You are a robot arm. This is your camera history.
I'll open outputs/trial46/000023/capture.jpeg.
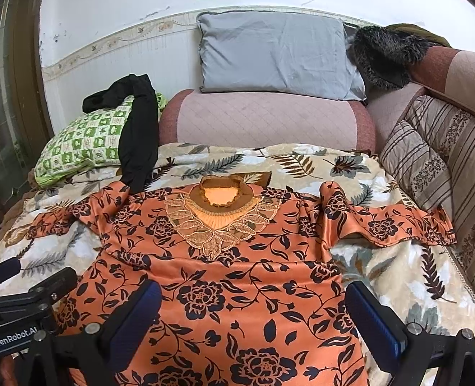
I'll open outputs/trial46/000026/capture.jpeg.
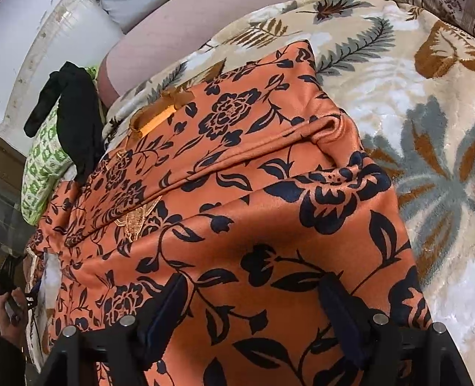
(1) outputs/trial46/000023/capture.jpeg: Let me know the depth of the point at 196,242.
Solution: 0.411 meters.
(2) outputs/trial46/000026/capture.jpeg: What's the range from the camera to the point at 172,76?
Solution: 0.421 meters.
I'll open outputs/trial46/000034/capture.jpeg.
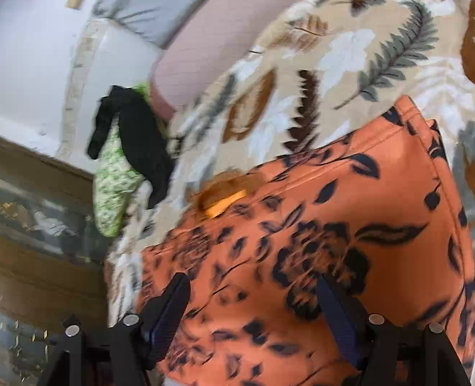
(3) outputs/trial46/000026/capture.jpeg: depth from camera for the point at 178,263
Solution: 0.149 meters.
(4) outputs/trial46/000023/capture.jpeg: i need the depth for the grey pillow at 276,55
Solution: 0.706 meters.
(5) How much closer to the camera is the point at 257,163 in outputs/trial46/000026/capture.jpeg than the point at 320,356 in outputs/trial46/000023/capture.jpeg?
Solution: 0.039 meters.
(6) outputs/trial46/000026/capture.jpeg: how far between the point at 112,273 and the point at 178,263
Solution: 0.083 meters.
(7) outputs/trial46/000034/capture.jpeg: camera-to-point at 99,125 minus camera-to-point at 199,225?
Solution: 0.377 meters.
